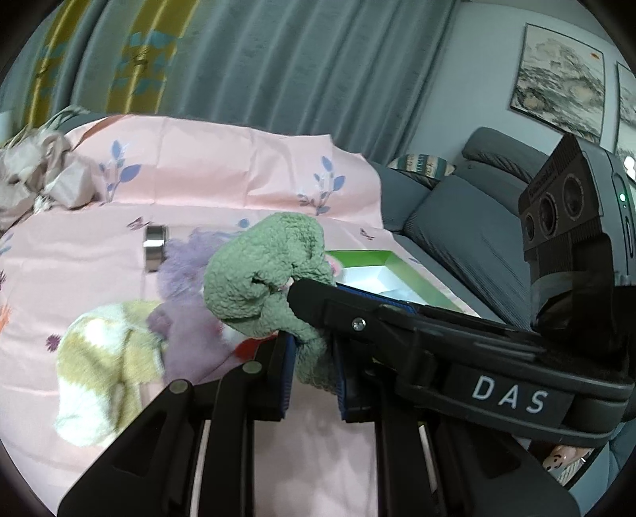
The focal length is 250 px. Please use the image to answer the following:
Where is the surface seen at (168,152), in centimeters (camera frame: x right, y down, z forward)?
(-35.5, -25.4, 45.6)

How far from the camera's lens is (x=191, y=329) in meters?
0.204

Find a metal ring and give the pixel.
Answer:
(156, 246)

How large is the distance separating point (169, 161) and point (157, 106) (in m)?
0.530

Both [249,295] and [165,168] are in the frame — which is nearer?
[249,295]

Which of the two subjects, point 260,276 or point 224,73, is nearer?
point 260,276

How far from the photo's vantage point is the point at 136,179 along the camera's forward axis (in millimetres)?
433

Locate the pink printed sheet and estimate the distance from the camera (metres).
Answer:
(222,167), 0.541 metres

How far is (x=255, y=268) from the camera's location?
0.315 feet

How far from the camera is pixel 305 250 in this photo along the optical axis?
0.115 metres

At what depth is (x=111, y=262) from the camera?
0.876ft

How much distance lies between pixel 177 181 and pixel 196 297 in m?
0.379

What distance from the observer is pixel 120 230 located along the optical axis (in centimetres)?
32.8

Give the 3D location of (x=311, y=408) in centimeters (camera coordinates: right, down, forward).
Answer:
(-0.7, 15.1, 21.6)

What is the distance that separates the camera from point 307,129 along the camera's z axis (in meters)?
1.062

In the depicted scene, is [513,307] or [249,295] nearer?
[249,295]

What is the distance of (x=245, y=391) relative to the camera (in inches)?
2.51

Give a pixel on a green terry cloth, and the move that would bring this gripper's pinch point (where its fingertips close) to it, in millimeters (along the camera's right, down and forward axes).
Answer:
(262,274), offset (-23, -29, -33)

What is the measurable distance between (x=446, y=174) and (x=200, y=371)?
3.948 feet

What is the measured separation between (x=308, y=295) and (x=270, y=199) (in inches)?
22.71
